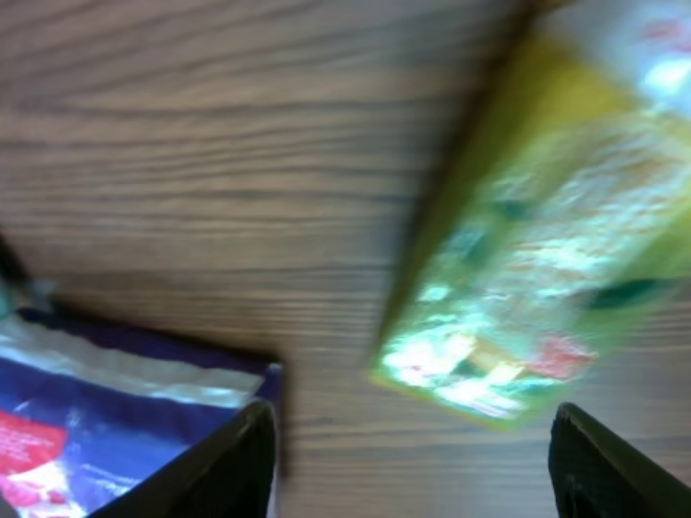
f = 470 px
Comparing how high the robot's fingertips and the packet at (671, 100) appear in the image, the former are lower.
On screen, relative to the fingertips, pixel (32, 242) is higher.
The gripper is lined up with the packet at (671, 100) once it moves 5 cm to the right and 6 cm up.
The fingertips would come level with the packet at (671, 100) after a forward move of 2 cm.
